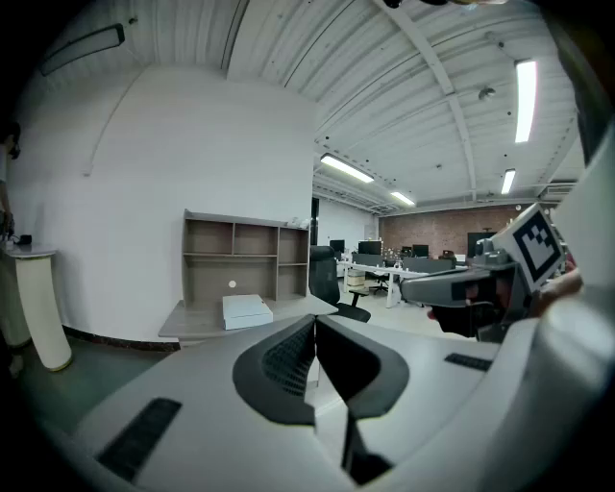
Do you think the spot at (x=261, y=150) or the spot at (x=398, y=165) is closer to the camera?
The spot at (x=261, y=150).
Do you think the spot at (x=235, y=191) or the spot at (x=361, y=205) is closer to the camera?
The spot at (x=235, y=191).
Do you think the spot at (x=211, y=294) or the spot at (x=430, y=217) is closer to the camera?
The spot at (x=211, y=294).
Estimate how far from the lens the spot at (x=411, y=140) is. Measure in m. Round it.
About 1.9 metres.
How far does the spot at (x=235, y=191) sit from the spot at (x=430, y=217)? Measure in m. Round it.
About 6.0 metres.
